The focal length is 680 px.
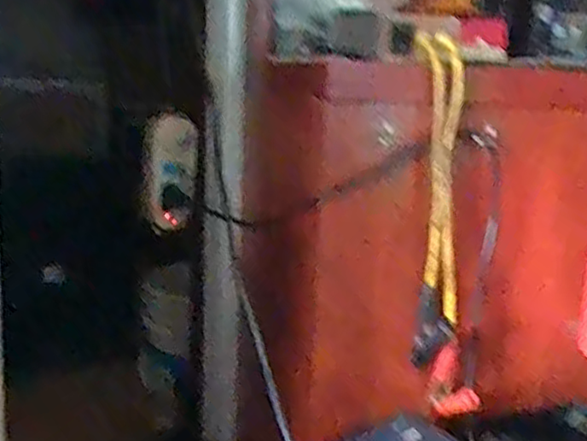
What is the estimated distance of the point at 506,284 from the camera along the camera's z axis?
72.4 cm

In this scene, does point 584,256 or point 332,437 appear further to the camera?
point 584,256

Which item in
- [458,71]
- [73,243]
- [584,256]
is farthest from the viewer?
[73,243]

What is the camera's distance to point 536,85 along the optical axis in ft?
2.21

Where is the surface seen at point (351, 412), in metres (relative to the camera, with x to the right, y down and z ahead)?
(0.058, 0.189, 0.669)

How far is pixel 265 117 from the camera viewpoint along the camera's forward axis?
2.522ft

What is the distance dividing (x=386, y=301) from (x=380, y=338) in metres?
0.04

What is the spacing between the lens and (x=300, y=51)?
30.00 inches

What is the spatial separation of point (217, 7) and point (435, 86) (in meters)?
0.27

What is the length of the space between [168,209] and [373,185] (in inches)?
10.95

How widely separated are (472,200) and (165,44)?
0.45 meters

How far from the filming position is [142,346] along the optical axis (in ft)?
3.52

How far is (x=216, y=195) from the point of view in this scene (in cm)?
81.3

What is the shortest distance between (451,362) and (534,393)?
139 mm

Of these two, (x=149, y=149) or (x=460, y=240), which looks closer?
(x=460, y=240)

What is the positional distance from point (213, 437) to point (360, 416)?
0.973 ft

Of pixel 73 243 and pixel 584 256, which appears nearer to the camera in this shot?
pixel 584 256

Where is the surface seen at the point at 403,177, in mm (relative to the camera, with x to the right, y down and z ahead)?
(104, -41, 645)

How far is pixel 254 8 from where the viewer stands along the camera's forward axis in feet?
2.42

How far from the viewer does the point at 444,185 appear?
643 millimetres

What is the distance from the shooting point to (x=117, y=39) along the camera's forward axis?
80.4cm

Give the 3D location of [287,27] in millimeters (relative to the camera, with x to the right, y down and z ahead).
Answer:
(-7, -213, 749)

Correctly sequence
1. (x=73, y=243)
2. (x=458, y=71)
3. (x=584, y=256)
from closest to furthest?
(x=458, y=71), (x=584, y=256), (x=73, y=243)
